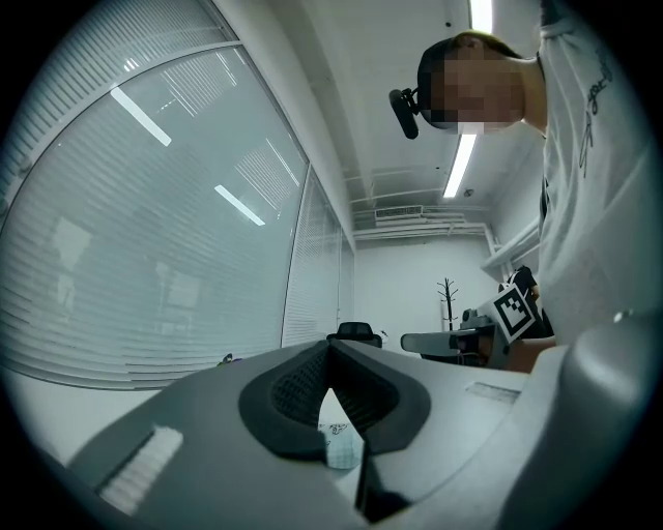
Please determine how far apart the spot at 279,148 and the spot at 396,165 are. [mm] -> The distance is about 2137 millimeters.
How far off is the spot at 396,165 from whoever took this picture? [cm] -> The camera is 219.1 centimeters from the spot at 396,165.
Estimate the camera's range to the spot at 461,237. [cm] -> 278.5 centimeters.
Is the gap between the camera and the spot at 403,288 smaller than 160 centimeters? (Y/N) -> N
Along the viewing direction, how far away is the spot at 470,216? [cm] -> 260.8 centimeters from the camera.
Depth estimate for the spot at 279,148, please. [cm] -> Approximately 83.6 centimeters.
